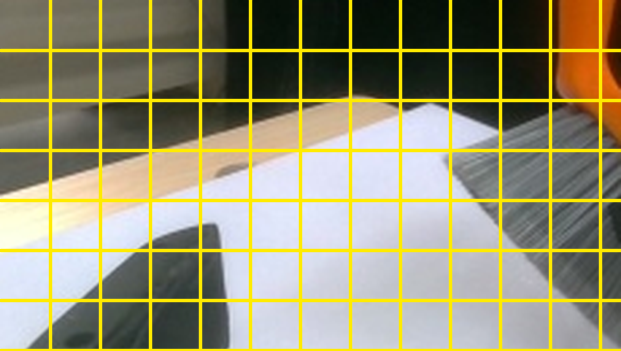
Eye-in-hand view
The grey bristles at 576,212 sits 244 mm from the camera.
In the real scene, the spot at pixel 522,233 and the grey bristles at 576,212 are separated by 28 mm, point to point.
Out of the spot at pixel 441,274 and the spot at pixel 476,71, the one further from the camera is the spot at pixel 476,71.
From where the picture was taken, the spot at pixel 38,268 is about 360 mm away.
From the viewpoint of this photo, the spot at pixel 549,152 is 242 mm away.
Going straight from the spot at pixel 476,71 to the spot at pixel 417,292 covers 812 mm.
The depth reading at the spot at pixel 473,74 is 1093 mm.
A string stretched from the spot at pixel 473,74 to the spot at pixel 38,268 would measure 904 mm.
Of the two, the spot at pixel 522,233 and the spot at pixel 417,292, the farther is the spot at pixel 417,292.
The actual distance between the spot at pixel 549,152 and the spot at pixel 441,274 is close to 155 mm.
